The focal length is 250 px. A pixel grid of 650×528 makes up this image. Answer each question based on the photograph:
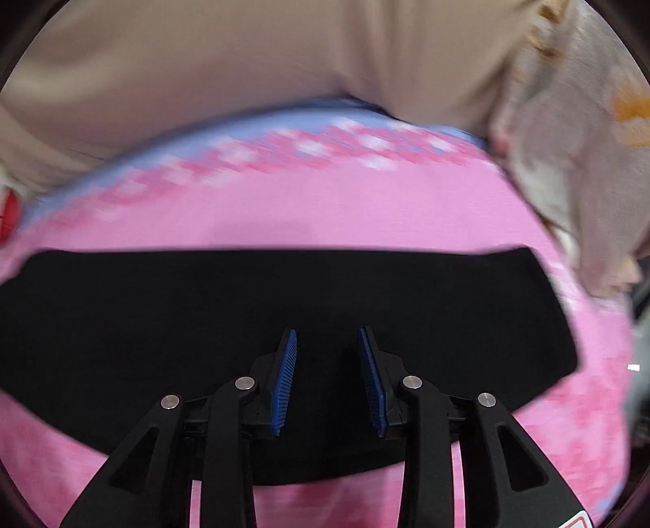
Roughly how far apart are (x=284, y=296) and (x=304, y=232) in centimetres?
5.2

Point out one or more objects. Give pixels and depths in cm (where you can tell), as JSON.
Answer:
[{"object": "grey floral blanket", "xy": [577, 154]}, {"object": "pants", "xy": [203, 317], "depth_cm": 12.8}]

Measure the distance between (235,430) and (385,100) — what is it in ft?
1.35

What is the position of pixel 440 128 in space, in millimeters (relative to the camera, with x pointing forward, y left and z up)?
(320, -172, 226)

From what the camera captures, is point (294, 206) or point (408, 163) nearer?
point (294, 206)

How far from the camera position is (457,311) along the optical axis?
13.7 cm

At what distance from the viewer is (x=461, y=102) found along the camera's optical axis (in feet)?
0.99

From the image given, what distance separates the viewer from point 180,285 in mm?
139

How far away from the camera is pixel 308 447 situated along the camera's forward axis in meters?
0.09

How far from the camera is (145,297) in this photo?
0.430 ft

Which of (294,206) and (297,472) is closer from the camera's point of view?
(297,472)

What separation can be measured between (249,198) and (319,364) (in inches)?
5.60

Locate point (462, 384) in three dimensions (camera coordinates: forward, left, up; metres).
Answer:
(0.110, -0.070, -0.060)

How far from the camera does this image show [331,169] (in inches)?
8.74

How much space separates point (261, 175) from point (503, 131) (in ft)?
1.05

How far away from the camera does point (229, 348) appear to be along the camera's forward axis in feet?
0.39

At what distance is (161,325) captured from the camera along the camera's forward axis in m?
0.12

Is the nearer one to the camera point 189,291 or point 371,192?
point 189,291
